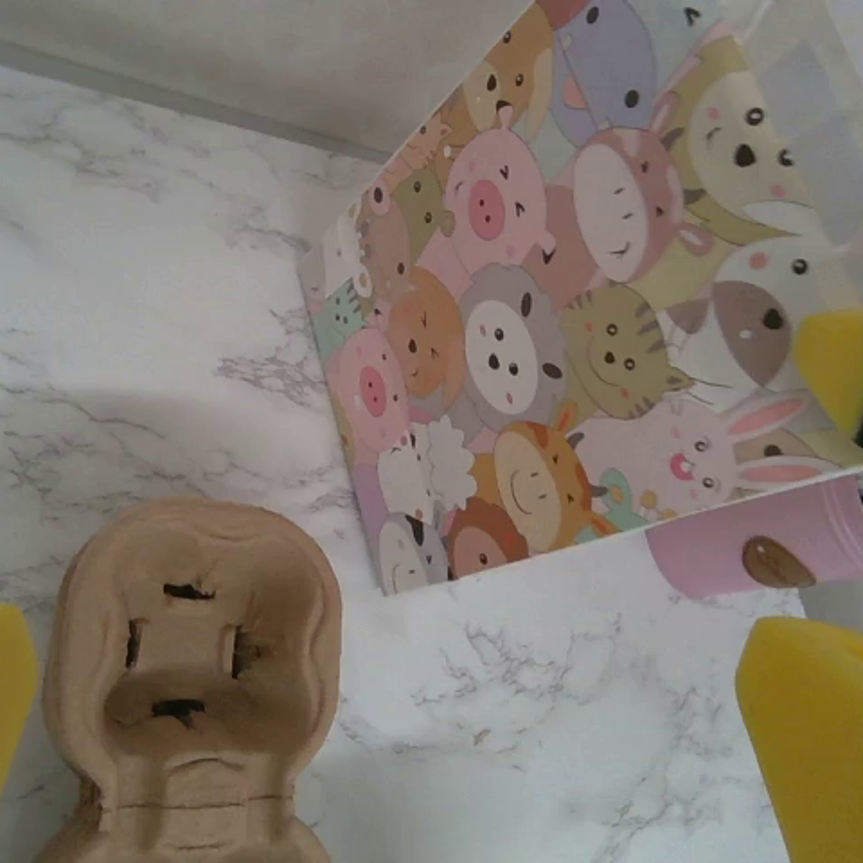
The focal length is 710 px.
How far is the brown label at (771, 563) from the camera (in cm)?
52.7
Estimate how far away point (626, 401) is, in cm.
25.1
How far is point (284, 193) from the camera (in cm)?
45.4
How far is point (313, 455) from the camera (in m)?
0.407
